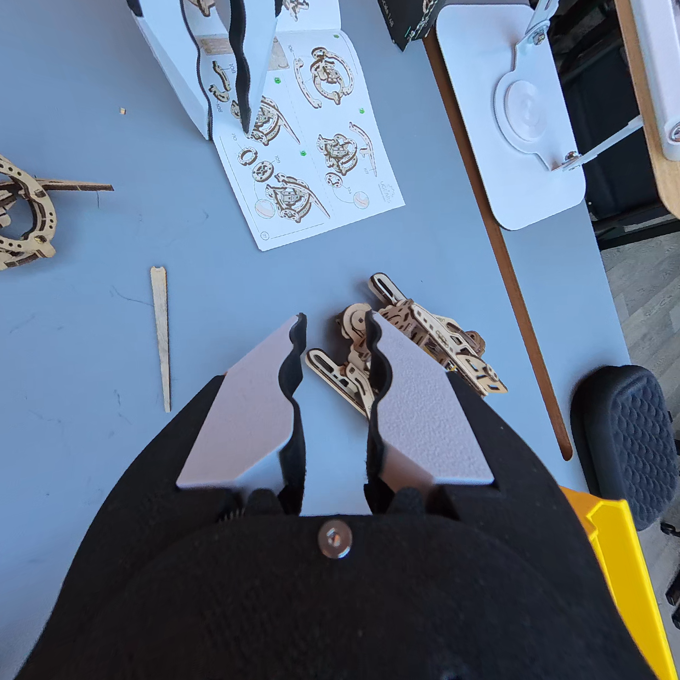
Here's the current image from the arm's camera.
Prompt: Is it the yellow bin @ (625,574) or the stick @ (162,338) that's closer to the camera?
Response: The stick.

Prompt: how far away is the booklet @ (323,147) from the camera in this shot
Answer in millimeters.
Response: 230 mm.

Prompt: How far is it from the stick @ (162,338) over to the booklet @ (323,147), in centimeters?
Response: 19.1 cm.

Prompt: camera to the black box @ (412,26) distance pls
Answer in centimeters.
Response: 24.0 cm.

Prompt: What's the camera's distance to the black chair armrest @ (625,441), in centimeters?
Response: 31.4 cm.

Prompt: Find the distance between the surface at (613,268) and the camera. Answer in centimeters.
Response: 169.4 cm.

